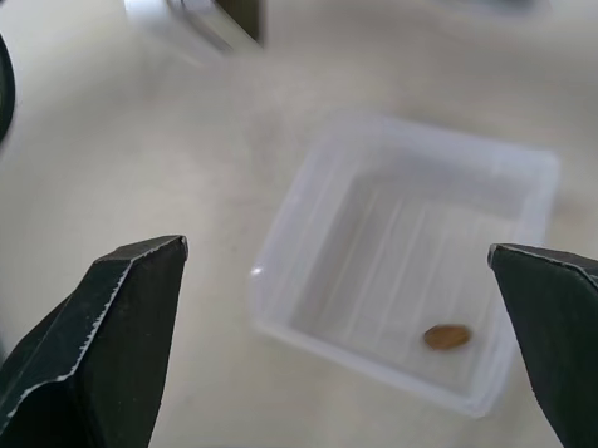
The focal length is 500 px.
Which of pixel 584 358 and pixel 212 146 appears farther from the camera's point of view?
pixel 212 146

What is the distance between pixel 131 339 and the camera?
72mm

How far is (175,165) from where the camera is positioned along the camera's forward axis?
0.281m

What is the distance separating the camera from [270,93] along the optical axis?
0.947ft

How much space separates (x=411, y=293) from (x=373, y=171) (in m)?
0.066

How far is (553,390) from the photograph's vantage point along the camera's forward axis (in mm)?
83

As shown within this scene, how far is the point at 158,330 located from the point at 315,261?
6.28 inches

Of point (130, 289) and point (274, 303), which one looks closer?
point (130, 289)

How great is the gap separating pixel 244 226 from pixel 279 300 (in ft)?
0.146

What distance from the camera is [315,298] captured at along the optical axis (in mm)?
233

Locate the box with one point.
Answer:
[530,181]

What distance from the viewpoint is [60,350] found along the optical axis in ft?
0.199

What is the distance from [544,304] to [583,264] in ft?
0.034

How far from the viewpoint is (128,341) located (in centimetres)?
7.1

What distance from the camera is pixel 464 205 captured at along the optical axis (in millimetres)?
239

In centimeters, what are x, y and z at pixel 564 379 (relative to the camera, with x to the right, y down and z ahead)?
(4.2, 2.5, 7.9)

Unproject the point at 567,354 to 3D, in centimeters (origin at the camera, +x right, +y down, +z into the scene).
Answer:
(4.2, 2.1, 7.8)

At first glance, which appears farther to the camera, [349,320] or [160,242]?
[349,320]
